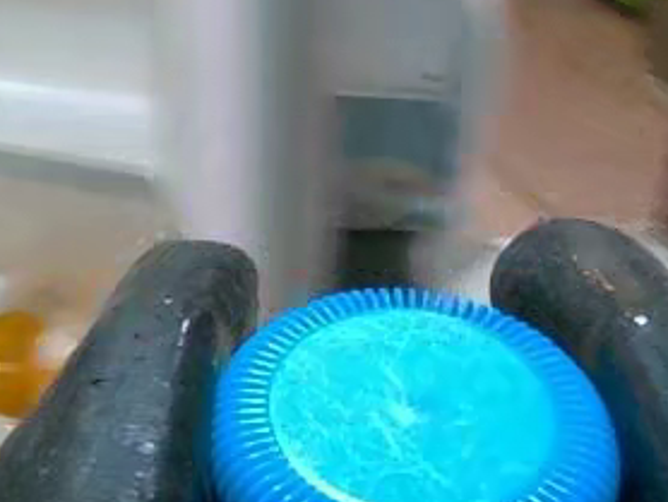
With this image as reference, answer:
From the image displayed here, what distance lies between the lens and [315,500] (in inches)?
2.56

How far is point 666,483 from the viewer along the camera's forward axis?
0.212ft

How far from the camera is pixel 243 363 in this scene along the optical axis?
0.247ft

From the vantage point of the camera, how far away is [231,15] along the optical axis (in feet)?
1.619

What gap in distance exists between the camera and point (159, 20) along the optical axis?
1.812 ft

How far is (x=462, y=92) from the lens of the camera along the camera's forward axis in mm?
762

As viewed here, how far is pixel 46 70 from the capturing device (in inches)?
23.62

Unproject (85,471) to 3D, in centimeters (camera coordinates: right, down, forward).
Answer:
(-1.6, 1.4, 6.2)

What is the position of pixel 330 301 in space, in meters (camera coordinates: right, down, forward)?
(0.000, 0.004, 0.082)

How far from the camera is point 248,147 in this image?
545mm

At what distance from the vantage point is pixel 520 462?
2.66 inches

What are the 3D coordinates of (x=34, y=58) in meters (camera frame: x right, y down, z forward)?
(-0.186, -0.120, 0.600)

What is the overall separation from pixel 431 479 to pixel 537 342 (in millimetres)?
17

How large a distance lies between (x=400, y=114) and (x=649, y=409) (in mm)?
737
